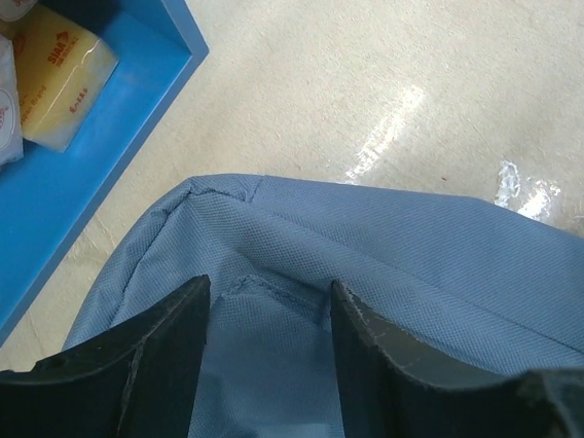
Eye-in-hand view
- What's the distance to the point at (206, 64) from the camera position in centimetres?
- 25.6 cm
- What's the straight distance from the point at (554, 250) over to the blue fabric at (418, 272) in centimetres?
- 6.6 cm
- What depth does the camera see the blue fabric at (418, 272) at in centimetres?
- 16.1 cm
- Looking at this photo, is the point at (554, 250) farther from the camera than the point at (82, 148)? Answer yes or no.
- No
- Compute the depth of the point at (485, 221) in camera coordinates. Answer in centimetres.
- 17.7 cm
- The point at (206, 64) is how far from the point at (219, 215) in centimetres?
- 14.2 cm
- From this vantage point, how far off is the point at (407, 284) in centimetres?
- 15.7 cm
